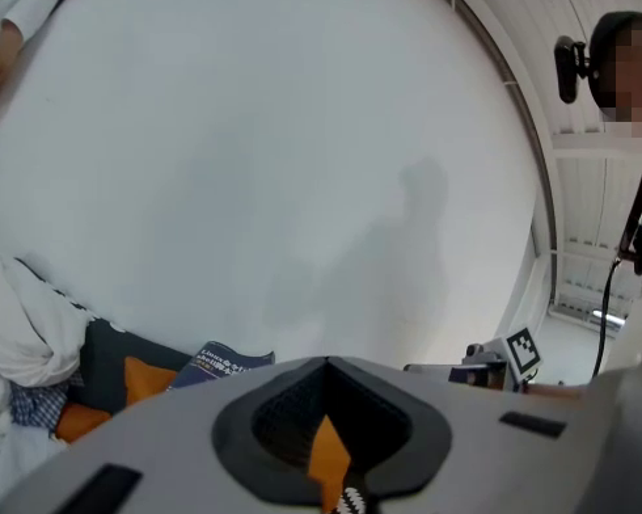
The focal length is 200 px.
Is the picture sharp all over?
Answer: No, it looks somewhat soft and grainy, with fine details hard to make out.
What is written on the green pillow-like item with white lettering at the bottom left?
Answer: It's dark blue, not green; the lettering isn't clearly readable.
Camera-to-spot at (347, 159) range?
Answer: 0.475m
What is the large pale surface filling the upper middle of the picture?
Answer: A plain white wall or panel
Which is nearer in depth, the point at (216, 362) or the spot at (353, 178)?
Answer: the point at (216, 362)
